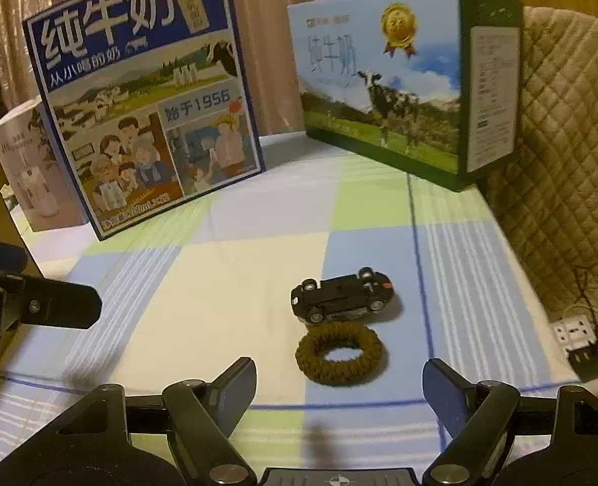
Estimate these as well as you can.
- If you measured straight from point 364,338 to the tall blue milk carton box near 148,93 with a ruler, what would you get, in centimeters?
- approximately 33.4 cm
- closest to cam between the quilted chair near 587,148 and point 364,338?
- point 364,338
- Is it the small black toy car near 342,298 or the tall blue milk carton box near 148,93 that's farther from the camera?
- the tall blue milk carton box
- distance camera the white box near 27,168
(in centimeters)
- approximately 42.0 cm
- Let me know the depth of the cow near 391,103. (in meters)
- approximately 0.379 m
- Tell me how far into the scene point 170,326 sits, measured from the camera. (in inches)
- approximately 10.9 in
